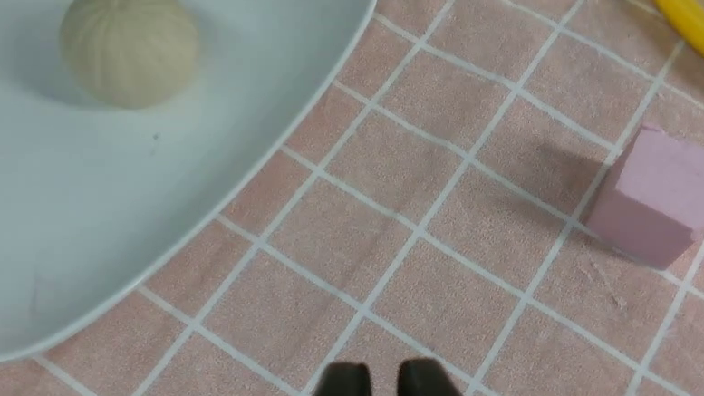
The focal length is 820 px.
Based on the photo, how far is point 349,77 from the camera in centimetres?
35.9

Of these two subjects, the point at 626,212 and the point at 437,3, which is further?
the point at 437,3

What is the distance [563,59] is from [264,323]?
18.0 cm

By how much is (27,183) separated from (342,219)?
0.407 ft

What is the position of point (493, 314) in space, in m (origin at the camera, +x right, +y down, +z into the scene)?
(0.053, 0.044, 0.310)

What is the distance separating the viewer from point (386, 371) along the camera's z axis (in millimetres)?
297

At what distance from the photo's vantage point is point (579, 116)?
0.355m

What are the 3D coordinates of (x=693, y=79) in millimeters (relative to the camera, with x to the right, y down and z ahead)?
(152, -53, 368)

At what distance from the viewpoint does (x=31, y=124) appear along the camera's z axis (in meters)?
0.334

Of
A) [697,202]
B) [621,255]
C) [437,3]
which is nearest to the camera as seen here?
[697,202]

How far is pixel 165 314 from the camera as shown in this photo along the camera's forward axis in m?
0.302

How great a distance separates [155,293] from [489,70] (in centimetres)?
17.3

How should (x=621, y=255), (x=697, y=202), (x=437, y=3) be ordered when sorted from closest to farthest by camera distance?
1. (x=697, y=202)
2. (x=621, y=255)
3. (x=437, y=3)

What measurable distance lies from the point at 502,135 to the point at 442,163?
3.0cm

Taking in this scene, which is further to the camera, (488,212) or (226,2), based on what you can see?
(226,2)

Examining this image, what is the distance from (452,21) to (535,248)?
0.382 ft

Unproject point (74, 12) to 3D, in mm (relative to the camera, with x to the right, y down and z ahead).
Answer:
(-106, -71, 317)

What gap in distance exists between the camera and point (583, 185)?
340 millimetres

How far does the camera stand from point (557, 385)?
0.978ft

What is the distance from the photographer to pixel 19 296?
29.9cm

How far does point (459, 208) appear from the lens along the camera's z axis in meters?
0.331

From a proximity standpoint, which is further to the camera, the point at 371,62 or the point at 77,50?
the point at 371,62

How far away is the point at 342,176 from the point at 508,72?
91 mm
